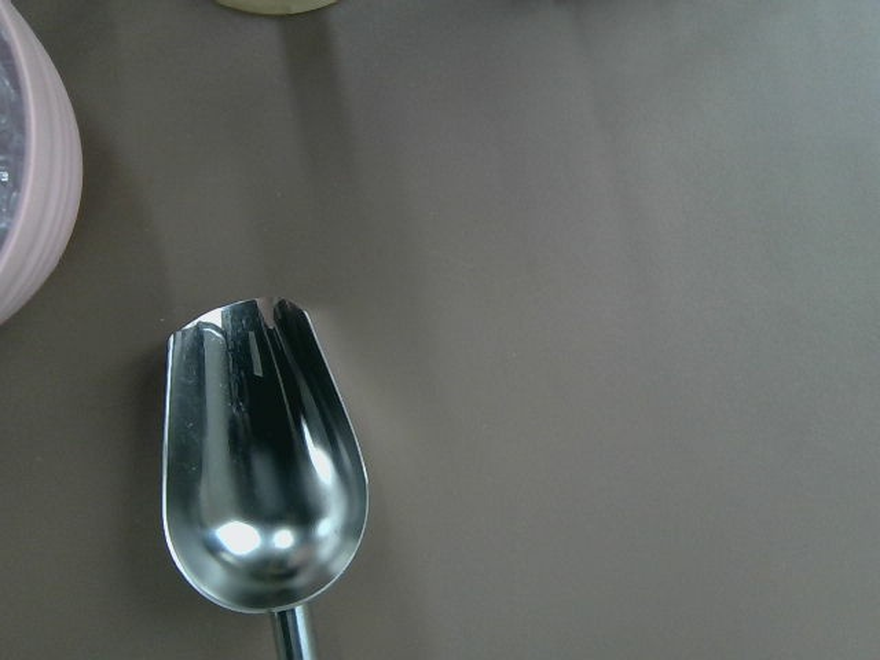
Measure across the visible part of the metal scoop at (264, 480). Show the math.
Actual size ≈ 14.9 cm
Edge pixels: (264, 300), (264, 612)
Apparent size = 612 - 300 = 312 px
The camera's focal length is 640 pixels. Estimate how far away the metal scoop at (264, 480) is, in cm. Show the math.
Depth = focal length * actual size / apparent size = 640 * 14.9 / 312 = 30.6 cm
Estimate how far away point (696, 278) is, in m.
0.332
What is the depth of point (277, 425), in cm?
31.7
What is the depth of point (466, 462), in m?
0.335
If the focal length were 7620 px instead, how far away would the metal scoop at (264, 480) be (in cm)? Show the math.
Depth = focal length * actual size / apparent size = 7620 * 14.9 / 312 = 363.9 cm
